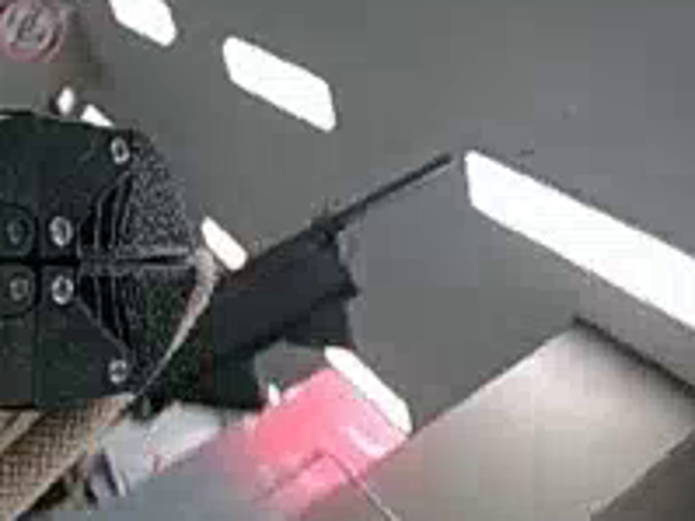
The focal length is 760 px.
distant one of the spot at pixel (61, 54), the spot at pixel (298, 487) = The spot at pixel (61, 54)
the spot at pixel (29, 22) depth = 7.43 m
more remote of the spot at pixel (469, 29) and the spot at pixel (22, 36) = The spot at pixel (22, 36)
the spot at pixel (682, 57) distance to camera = 2.07 m
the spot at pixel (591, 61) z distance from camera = 2.39 m
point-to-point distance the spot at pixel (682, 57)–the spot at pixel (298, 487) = 1.85 m
